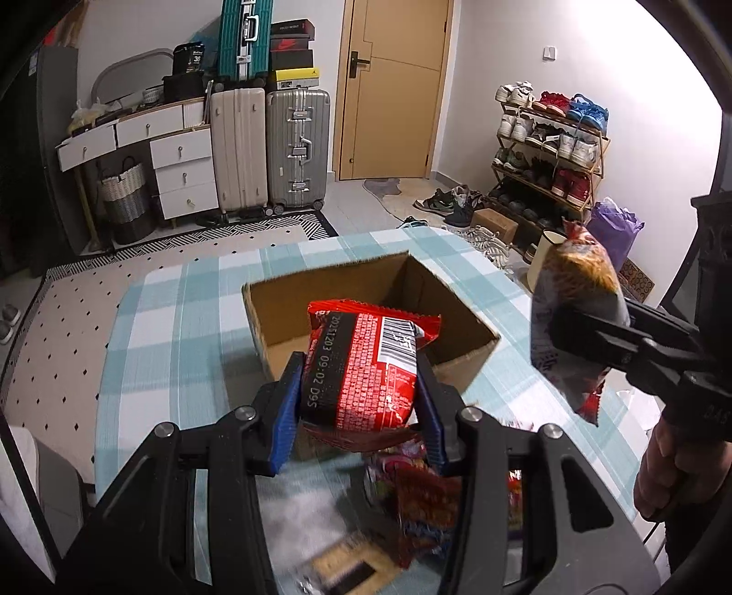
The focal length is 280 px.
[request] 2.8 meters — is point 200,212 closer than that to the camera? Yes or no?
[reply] yes
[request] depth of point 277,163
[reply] The z-distance from the camera to point 277,163 is 1.71 meters.
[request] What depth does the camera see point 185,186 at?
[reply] Point 185,186 appears at a camera distance of 1.52 meters.
